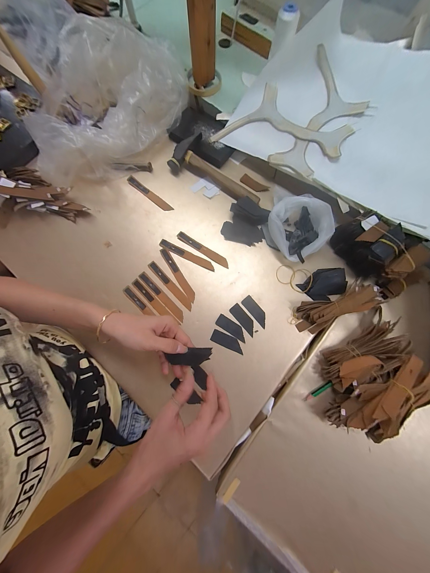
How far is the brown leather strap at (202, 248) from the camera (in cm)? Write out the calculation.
Edge pixels: (177, 234), (228, 265)
Physical size ≈ 12.3 cm
Size in pixels = √((228 − 177)² + (265 − 234)²) = 60 px
Focal length ≈ 190 px
Depth = focal length × physical size ÷ size in pixels = 190 × 12.3 ÷ 60 = 39.0 cm
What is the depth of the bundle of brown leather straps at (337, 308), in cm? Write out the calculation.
Edge pixels: (295, 325), (376, 288)
Physical size ≈ 16.4 cm
Size in pixels = √((376 − 295)² + (325 − 288)²) = 89 px
Depth = focal length × physical size ÷ size in pixels = 190 × 16.4 ÷ 89 = 35.0 cm
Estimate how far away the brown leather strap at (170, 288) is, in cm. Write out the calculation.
Edge pixels: (150, 263), (191, 308)
Physical size ≈ 12.0 cm
Size in pixels = √((191 − 150)² + (308 − 263)²) = 61 px
Depth = focal length × physical size ÷ size in pixels = 190 × 12.0 ÷ 61 = 37.4 cm
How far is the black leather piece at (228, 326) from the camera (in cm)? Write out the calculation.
Edge pixels: (215, 321), (245, 340)
Physical size ≈ 6.6 cm
Size in pixels = √((245 − 215)² + (340 − 321)²) = 36 px
Depth = focal length × physical size ÷ size in pixels = 190 × 6.6 ÷ 36 = 34.8 cm
